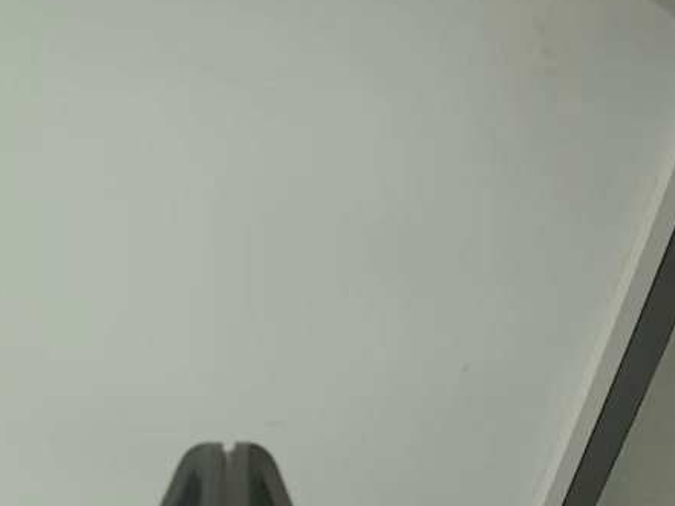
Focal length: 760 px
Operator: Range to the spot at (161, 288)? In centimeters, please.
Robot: 67.2
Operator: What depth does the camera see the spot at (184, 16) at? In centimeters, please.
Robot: 60.5
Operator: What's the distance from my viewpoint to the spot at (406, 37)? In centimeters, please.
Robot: 64.4
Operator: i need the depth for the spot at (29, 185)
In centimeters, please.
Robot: 62.1
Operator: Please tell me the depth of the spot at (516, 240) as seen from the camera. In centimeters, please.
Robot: 72.2
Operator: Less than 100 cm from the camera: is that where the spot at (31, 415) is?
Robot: Yes.
